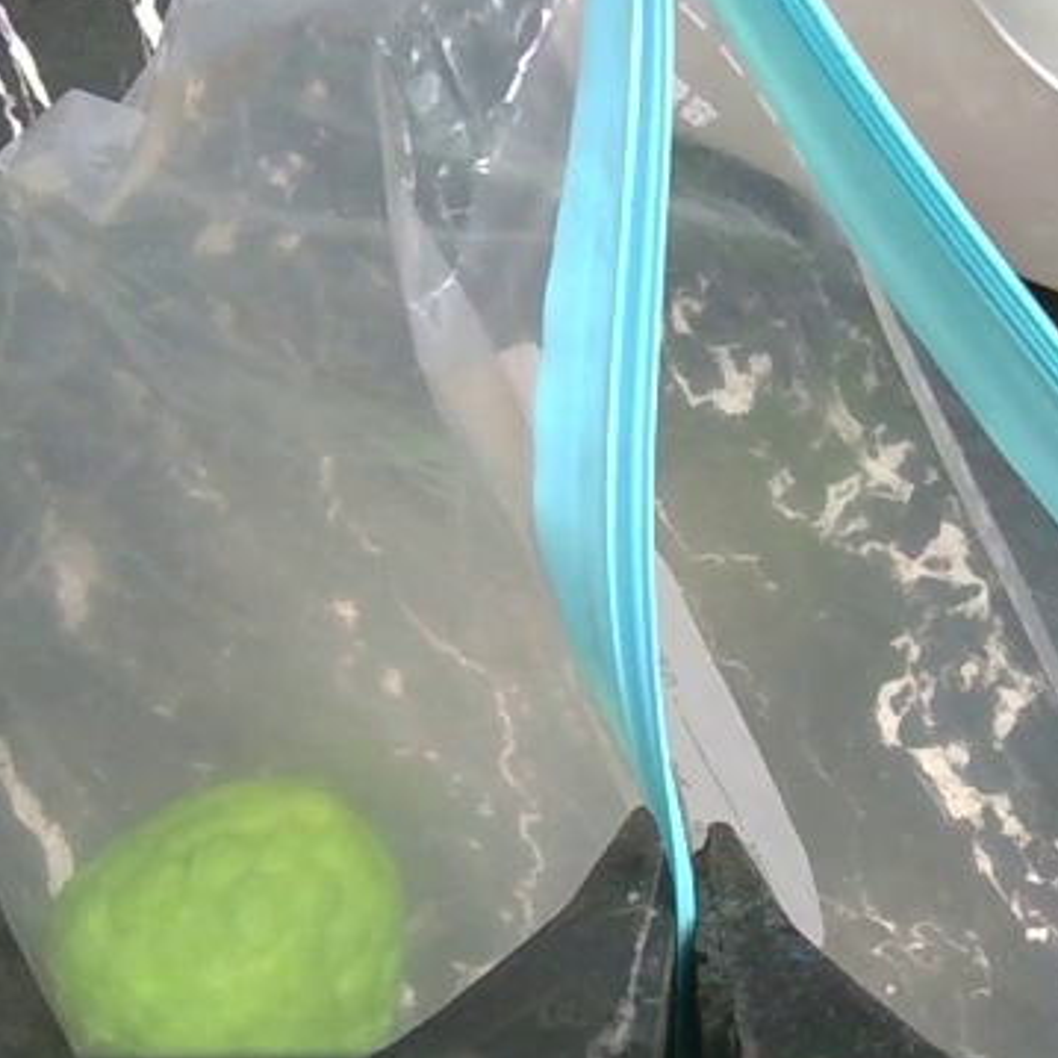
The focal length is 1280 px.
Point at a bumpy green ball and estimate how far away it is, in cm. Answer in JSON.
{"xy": [225, 926], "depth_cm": 31.0}
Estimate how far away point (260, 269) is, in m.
0.349
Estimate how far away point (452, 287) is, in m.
0.363
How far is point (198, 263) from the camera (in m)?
0.344
